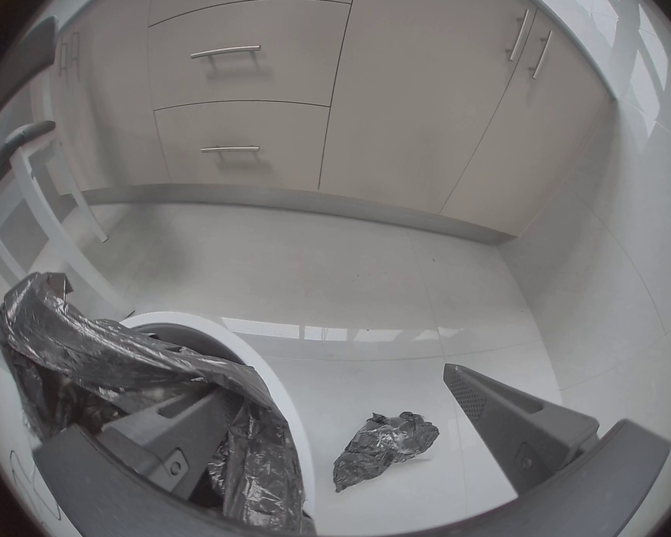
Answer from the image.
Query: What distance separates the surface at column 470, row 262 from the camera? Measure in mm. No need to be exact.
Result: 625
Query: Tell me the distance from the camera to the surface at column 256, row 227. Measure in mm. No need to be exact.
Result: 564
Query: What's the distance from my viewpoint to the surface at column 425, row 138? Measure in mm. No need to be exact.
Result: 390
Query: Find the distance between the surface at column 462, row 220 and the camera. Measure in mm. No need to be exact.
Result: 627
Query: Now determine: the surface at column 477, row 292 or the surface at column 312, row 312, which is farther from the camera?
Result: surface at column 477, row 292
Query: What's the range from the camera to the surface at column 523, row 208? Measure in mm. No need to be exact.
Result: 500
